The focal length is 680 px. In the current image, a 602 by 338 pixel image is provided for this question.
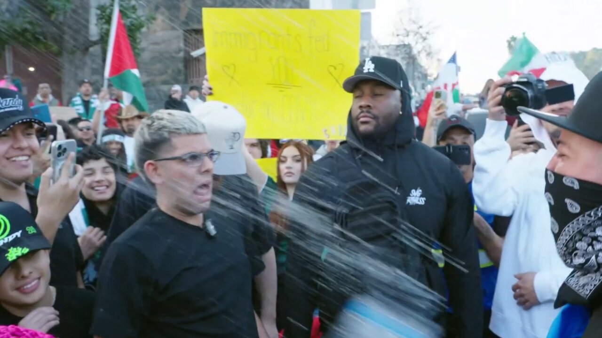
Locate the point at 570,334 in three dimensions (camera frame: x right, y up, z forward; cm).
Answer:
(92, -56, 230)

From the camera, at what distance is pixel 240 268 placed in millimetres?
3033

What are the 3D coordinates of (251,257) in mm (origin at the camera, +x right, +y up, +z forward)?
(-270, -479, 3678)

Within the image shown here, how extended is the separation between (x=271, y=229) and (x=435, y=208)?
934 millimetres

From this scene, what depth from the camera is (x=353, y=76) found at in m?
3.75

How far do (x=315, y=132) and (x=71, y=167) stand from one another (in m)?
1.87

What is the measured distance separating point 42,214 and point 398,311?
1.77m

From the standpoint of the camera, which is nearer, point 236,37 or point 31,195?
point 31,195

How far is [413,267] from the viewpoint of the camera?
344cm

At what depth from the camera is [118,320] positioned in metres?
2.70

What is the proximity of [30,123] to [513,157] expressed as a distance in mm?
2897

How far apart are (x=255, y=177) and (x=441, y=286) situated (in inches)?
54.1

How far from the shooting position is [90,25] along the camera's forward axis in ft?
54.6

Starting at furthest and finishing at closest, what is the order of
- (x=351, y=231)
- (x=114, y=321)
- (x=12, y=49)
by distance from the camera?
(x=12, y=49) → (x=351, y=231) → (x=114, y=321)

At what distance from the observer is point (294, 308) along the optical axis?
3.62 metres

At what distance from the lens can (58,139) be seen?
259 inches

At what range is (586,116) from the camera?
2.12m

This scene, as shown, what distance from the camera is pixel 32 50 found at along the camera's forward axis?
61.2 feet

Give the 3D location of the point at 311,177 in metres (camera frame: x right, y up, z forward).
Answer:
(0.05, -0.04, 3.65)

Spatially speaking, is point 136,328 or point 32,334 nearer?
point 32,334

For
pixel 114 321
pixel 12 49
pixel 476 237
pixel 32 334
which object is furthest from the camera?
pixel 12 49

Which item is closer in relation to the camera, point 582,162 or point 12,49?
point 582,162

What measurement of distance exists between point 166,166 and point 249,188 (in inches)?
34.7
